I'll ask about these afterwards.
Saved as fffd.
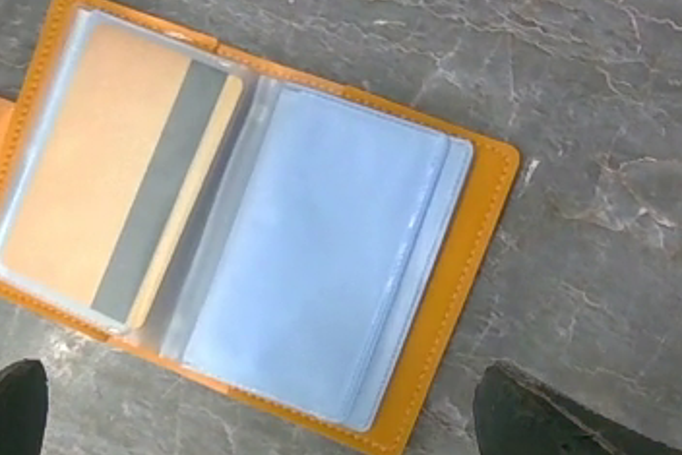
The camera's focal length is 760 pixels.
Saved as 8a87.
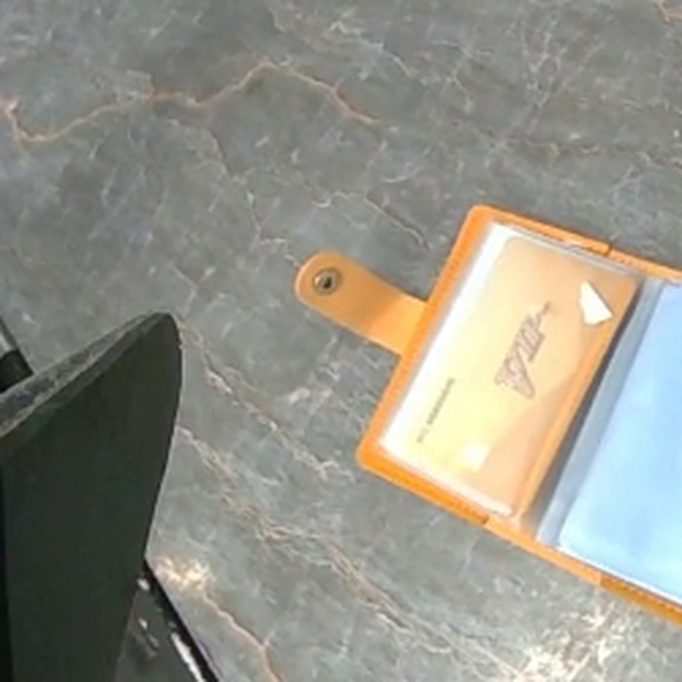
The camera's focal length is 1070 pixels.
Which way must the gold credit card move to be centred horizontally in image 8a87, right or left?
left

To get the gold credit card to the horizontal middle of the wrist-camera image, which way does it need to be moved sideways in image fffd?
right

